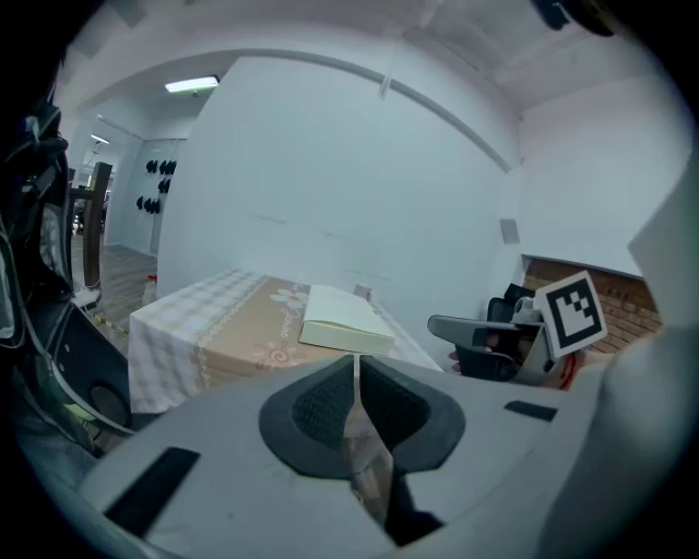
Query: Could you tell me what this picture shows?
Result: A fisheye view from a gripper shows a cloth-covered table with a thick, pale-paged book on it, a white wall behind, and another device with a black-and-white square marker off to the right.
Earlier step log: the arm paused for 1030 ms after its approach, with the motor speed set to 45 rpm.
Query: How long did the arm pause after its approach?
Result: The arm paused for 1030 ms.
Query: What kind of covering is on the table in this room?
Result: The table has a cloth with a grey and white checked pattern and a tan section decorated with flowers.
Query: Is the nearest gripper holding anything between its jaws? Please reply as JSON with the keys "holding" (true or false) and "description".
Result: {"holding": true, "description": "a thin, flat, pointed object with a brownish, partly see-through look"}
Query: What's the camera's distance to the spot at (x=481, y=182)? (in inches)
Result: 36.7 inches.
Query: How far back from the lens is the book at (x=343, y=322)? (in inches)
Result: 15.9 inches.
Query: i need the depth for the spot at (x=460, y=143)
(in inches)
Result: 33.0 inches.
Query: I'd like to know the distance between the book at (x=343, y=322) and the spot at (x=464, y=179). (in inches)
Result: 48.4 inches.
